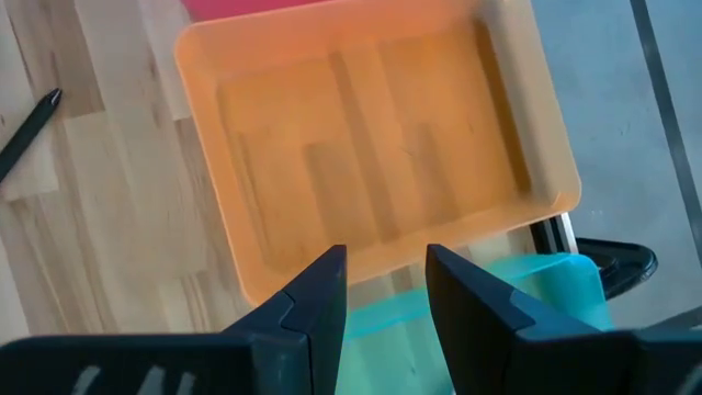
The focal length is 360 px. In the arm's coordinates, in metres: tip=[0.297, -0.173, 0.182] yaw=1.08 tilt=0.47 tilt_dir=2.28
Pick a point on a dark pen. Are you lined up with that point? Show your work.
Dark pen: at (20, 142)
Where the gripper would land: (329, 238)
Gap right in the image ~ -0.225 m
Gap up in the image ~ 0.070 m
Image right, in the arm's axes = (cos(yaw), sin(yaw)) = (cos(1.08), sin(1.08)) = (0.471, 0.882)
Image up, in the arm's axes = (-sin(yaw), cos(yaw)) = (-0.882, 0.471)
Move = gap right * image right + gap up * image up = -0.225 * (0.471, 0.882) + 0.070 * (-0.882, 0.471) = (-0.168, -0.165) m
Goal = tip + move = (0.297, -0.173) + (-0.168, -0.165) = (0.129, -0.338) m
Length of the move = sqrt((-0.168)**2 + (-0.165)**2) = 0.235 m
Lined up (within 0.02 m)? 0.235 >= 0.02, so no
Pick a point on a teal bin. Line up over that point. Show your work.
Teal bin: at (393, 363)
Where the gripper would land: (329, 238)
Gap right in the image ~ 0.055 m
Gap up in the image ~ -0.108 m
Image right, in the arm's axes = (cos(yaw), sin(yaw)) = (cos(1.08), sin(1.08)) = (0.471, 0.882)
Image up, in the arm's axes = (-sin(yaw), cos(yaw)) = (-0.882, 0.471)
Move = gap right * image right + gap up * image up = 0.055 * (0.471, 0.882) + (-0.108) * (-0.882, 0.471) = (0.121, -0.002) m
Goal = tip + move = (0.297, -0.173) + (0.121, -0.002) = (0.418, -0.175) m
Length of the move = sqrt(0.121**2 + (-0.002)**2) = 0.121 m
Lined up to begin with (within 0.02 m)? 0.121 >= 0.02, so no
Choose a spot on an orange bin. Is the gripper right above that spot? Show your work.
Orange bin: at (386, 148)
Where the gripper would land: (329, 238)
Gap right in the image ~ 0.049 m
Gap up in the image ~ 0.078 m
Image right, in the arm's axes = (cos(yaw), sin(yaw)) = (cos(1.08), sin(1.08)) = (0.471, 0.882)
Image up, in the arm's axes = (-sin(yaw), cos(yaw)) = (-0.882, 0.471)
Move = gap right * image right + gap up * image up = 0.049 * (0.471, 0.882) + 0.078 * (-0.882, 0.471) = (-0.046, 0.080) m
Goal = tip + move = (0.297, -0.173) + (-0.046, 0.080) = (0.251, -0.093) m
Length of the move = sqrt((-0.046)**2 + 0.080**2) = 0.092 m
Lined up (within 0.02 m)? 0.092 >= 0.02, so no
